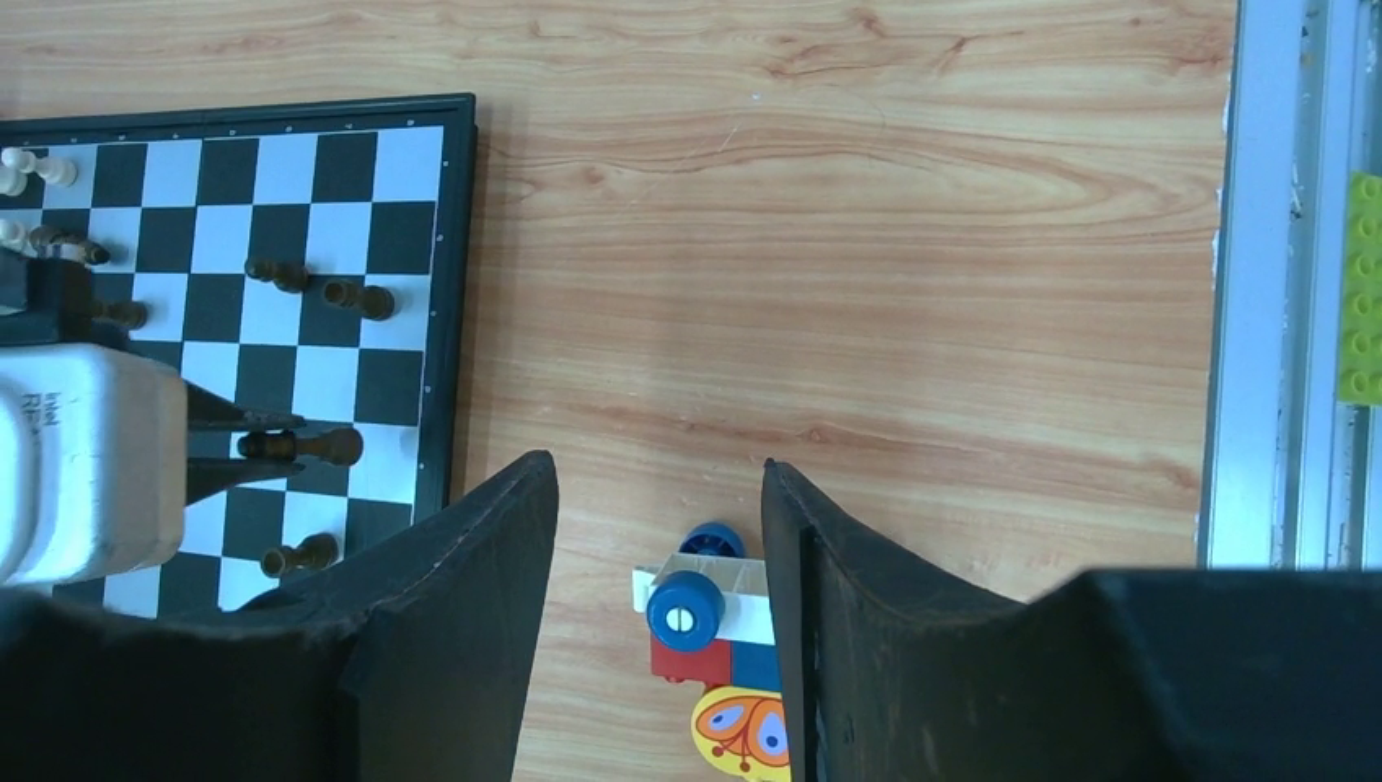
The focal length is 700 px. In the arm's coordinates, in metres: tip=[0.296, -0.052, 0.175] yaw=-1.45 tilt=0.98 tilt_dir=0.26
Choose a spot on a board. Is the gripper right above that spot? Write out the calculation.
Board: pixel (328, 186)
Spot straight below the gripper: (751, 460)
Offset right in the image ≈ -0.204 m
Offset up in the image ≈ 0.136 m
Image right, in the arm's axes = (cos(yaw), sin(yaw)) = (cos(-1.45), sin(-1.45)) = (0.121, -0.993)
Image up, in the arm's axes = (-sin(yaw), cos(yaw)) = (0.993, 0.121)
Move = offset right * image right + offset up * image up = -0.204 * (0.121, -0.993) + 0.136 * (0.993, 0.121) = (0.110, 0.219) m
New position = tip + move = (0.296, -0.052) + (0.110, 0.219) = (0.406, 0.167) m
Distance to move = sqrt(0.110^2 + 0.219^2) = 0.245 m
Lined up (within 0.02 m)? 0.245 >= 0.02, so no
